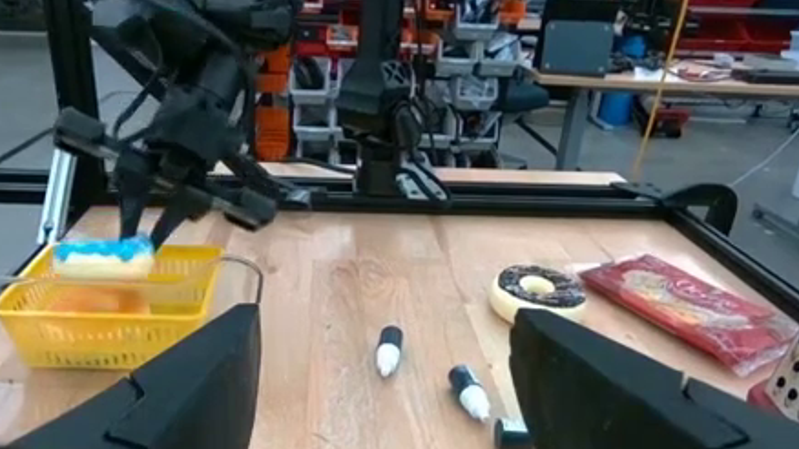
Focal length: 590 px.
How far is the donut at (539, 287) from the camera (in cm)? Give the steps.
Real size ≈ 8.1 cm
Edges: (489, 295), (580, 287)
Size in the image = √((580 − 489)² + (295 − 287)²) = 91 px
Distance from the camera = focal length × real size / size in the image = 590 × 8.1 / 91 = 52.5 cm
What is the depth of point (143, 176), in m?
0.444
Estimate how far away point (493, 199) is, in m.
0.739
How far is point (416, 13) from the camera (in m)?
2.065
